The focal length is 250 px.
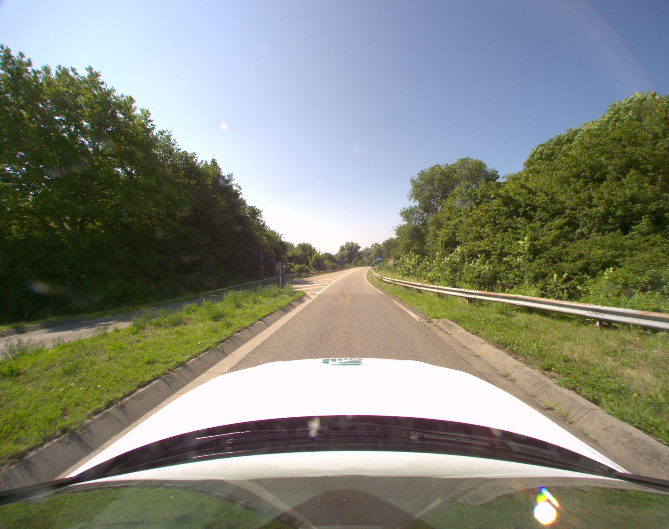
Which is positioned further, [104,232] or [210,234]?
[210,234]

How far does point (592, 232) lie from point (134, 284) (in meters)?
24.9

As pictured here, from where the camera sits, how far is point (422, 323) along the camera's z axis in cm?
642

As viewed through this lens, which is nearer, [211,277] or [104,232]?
[104,232]

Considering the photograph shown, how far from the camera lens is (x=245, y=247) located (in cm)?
2756

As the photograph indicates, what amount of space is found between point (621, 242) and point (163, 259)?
89.3 feet

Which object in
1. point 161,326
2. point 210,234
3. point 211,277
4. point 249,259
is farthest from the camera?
point 249,259

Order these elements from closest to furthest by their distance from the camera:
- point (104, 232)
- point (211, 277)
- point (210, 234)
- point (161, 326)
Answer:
1. point (161, 326)
2. point (104, 232)
3. point (211, 277)
4. point (210, 234)

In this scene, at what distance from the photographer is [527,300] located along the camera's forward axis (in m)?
7.46

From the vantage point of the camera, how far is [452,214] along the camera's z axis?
75.5 feet

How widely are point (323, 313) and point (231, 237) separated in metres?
22.3

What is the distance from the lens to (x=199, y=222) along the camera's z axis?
2314 centimetres

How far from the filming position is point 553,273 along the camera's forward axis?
33.9ft

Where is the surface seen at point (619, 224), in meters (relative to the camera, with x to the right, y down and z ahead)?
(12.84, -1.76, 11.46)

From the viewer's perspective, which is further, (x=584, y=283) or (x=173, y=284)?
(x=173, y=284)

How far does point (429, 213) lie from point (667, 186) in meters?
22.7

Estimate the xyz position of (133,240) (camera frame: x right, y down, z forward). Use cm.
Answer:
(-1549, -168, 1882)

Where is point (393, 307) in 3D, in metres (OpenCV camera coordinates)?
(1.96, 1.56, 8.96)

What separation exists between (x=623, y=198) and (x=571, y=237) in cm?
212

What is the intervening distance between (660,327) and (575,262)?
20.8 feet

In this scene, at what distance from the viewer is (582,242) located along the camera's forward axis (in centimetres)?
1034

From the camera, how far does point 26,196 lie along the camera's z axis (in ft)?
38.8

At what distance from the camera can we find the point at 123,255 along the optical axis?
15569mm
